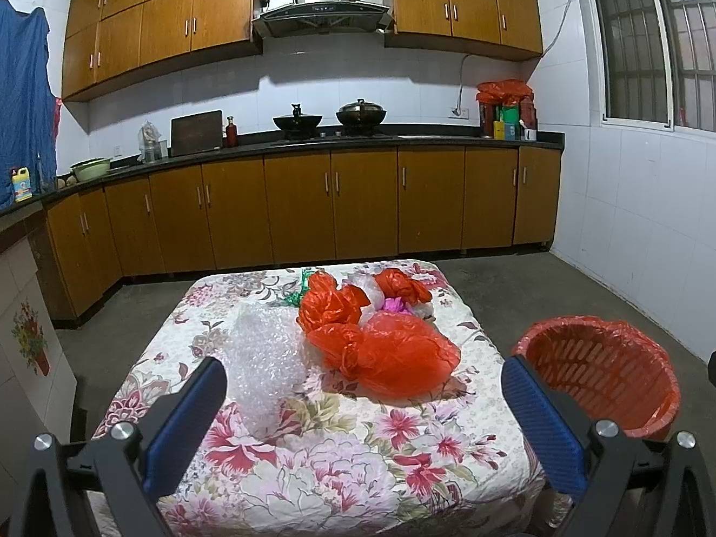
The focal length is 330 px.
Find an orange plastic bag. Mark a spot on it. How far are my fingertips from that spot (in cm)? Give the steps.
Where the fingertips would meet: at (365, 354), depth ≈ 13.1 cm
Orange plastic bag: at (393, 282), depth ≈ 49.7 cm
Ahead = object depth - fingertip depth = 49.7 - 13.1 = 36.6 cm
Right of the fingertips ≈ 4.0 cm
Down from the fingertips ≈ -1.3 cm
Straight-line distance = √(ahead² + right² + down²) = √(36.6² + 4.0² + (-1.3)²) = 36.8 cm
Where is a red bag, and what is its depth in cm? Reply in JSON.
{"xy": [324, 304], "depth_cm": 41.7}
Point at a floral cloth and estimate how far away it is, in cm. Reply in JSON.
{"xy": [354, 472], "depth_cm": 27.6}
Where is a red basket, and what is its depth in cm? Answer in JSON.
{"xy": [618, 375], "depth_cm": 43.7}
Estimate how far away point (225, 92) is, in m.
1.998
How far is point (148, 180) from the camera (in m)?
1.644
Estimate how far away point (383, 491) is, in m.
0.256
